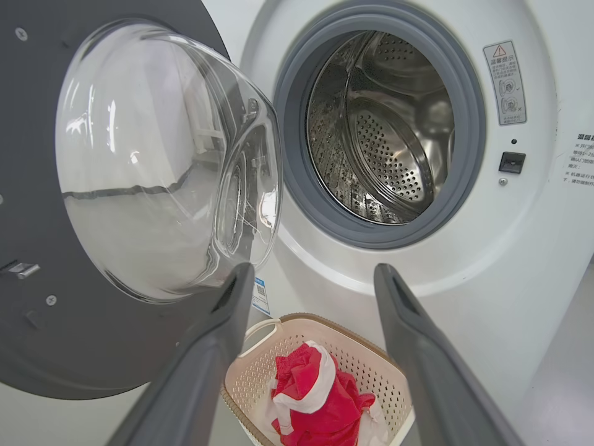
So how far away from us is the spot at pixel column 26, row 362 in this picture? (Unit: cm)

approximately 20 centimetres

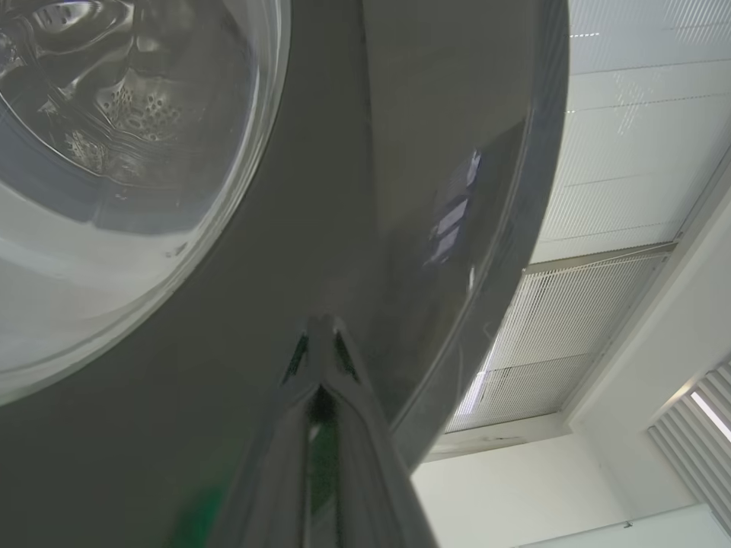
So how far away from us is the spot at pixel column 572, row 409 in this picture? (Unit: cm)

approximately 282 centimetres

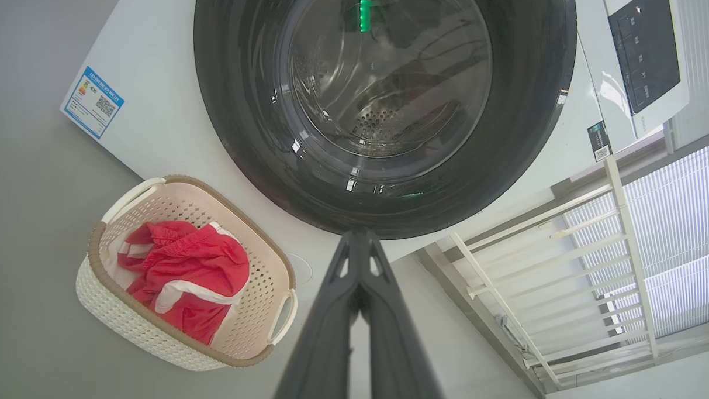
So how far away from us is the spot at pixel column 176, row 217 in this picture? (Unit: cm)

approximately 52 centimetres

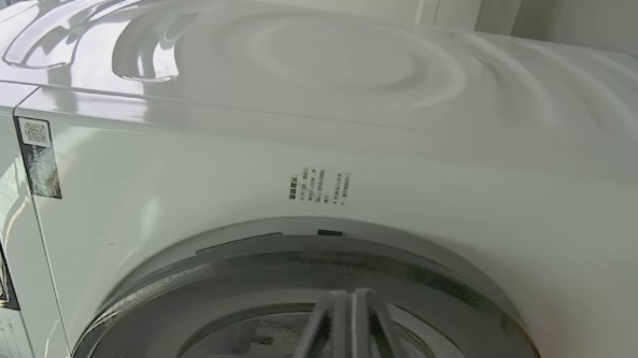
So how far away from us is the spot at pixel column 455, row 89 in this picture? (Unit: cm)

approximately 58 centimetres

